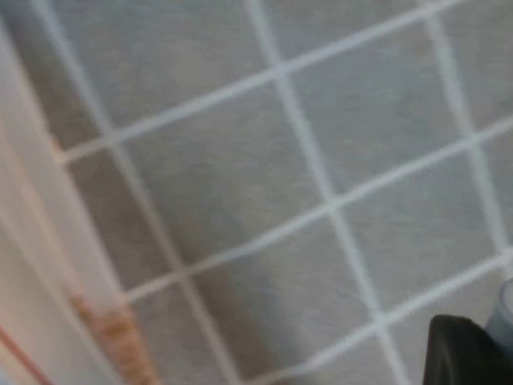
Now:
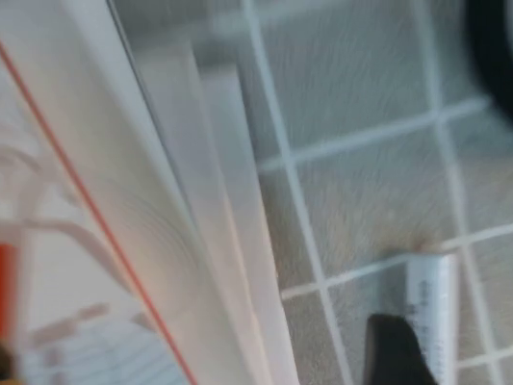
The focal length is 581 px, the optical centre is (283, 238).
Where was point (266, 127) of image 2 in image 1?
out of view
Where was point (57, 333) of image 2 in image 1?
out of view
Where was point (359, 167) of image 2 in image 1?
out of view
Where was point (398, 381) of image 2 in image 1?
on the gripper
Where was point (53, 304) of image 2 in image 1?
out of view
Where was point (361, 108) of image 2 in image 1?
out of view
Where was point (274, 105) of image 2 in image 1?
out of view
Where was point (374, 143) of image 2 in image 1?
out of view
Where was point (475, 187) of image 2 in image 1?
out of view
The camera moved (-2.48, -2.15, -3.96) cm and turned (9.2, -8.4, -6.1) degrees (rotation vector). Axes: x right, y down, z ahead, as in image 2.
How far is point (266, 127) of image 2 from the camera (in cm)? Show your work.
Match in image 1: out of view, so can't triangulate
Estimated depth ≈ 17.9 cm
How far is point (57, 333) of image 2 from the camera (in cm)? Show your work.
Match in image 1: out of view, so can't triangulate
Estimated depth ≈ 15.0 cm
